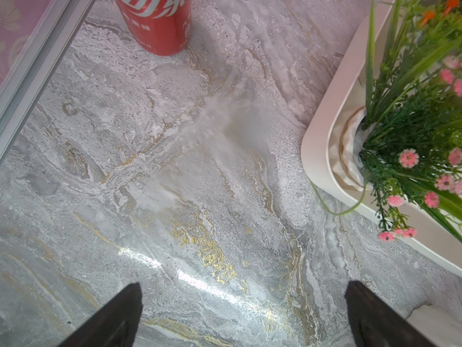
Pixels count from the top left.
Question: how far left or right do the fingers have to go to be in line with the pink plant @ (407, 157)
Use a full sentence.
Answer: Centering the tool tip on the pink plant @ (407, 157) calls for a sideways translation of 4.3 in right.

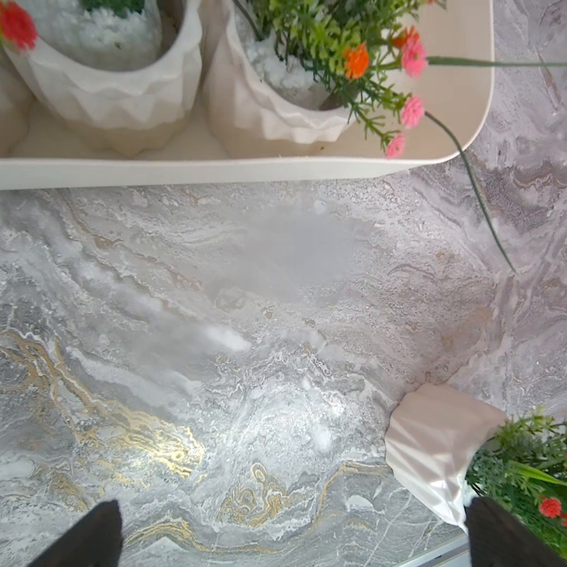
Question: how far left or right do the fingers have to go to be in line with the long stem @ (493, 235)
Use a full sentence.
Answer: Centering the tool tip on the long stem @ (493, 235) calls for a sideways translation of 7.2 in right.

